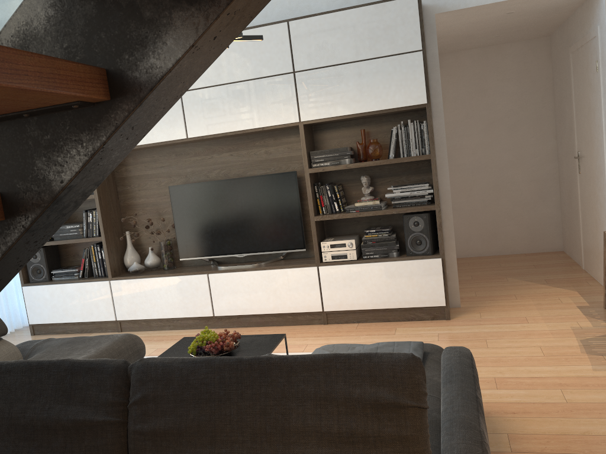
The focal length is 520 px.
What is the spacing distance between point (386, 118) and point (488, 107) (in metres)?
2.24

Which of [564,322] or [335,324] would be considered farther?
[335,324]

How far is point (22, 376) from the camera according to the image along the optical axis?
124 centimetres

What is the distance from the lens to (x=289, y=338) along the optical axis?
13.7 ft

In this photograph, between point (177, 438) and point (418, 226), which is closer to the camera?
point (177, 438)

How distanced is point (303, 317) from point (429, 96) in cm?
206

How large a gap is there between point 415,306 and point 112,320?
2805 millimetres

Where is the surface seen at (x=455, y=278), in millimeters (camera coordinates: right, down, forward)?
(1285, 435, 4409)

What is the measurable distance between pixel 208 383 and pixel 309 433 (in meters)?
0.24

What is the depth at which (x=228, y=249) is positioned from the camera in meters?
4.73

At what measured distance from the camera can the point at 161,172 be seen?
194 inches

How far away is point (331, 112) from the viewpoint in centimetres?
412

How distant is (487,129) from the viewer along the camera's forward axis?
6.03 metres

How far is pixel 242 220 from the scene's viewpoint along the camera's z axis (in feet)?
15.3

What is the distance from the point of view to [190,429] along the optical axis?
1087 mm

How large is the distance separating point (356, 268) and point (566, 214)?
9.38ft

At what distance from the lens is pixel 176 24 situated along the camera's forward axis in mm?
803

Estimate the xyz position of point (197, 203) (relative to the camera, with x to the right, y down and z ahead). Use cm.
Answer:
(-95, -21, 474)

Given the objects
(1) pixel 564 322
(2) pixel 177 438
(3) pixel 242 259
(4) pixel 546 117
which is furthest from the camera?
(4) pixel 546 117

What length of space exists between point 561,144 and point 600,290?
74.0 inches

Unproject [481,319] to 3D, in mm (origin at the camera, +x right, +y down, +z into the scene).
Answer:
(1385, 719, 4074)

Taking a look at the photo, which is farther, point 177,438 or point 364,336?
point 364,336

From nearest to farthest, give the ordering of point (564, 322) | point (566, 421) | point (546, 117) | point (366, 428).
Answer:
1. point (366, 428)
2. point (566, 421)
3. point (564, 322)
4. point (546, 117)
